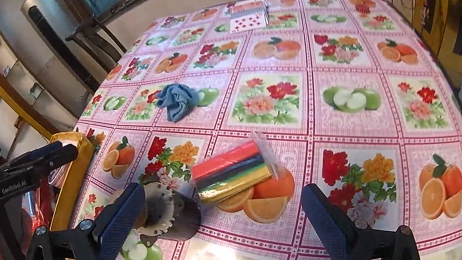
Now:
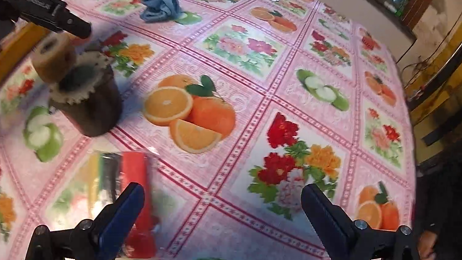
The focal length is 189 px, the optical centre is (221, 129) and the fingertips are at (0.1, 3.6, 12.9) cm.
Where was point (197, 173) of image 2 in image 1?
[280, 235]
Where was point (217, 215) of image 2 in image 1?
[306, 259]
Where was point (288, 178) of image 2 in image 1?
[353, 204]
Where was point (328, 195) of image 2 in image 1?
[391, 199]
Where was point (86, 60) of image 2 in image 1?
[152, 192]
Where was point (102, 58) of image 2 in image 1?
[163, 187]
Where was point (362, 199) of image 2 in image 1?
[422, 183]
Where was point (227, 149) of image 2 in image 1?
[295, 207]
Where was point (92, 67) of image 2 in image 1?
[160, 198]
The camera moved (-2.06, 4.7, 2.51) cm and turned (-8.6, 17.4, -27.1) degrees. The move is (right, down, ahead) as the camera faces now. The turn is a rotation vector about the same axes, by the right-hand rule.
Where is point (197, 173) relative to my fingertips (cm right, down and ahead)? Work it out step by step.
In image 1: (280, 235)
Lens distortion: too large to triangulate
Estimated depth ≈ 15.0 cm
Right of the camera = (x − centre x) × depth / focal length = (197 − 221) × 15.0 / 189 = -1.9 cm
Down from the camera = (y − centre y) × depth / focal length = (173 − 129) × 15.0 / 189 = 3.5 cm
Offset = (right, down, depth) − fingertips = (-1.9, 3.5, 15.0) − (0.1, 3.6, 12.9) = (-2.0, -0.1, 2.1) cm
Between the fingers? no
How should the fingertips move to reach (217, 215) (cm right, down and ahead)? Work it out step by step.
In image 1: (306, 259)
Lens distortion: too large to triangulate
Estimated depth ≈ 13.6 cm
Right of the camera ≈ -0.3 cm
Down from the camera ≈ 6.6 cm
Offset = (right, down, depth) − fingertips = (-0.3, 6.6, 13.6) − (0.1, 3.6, 12.9) = (-0.4, 3.0, 0.7) cm
Between the fingers? no
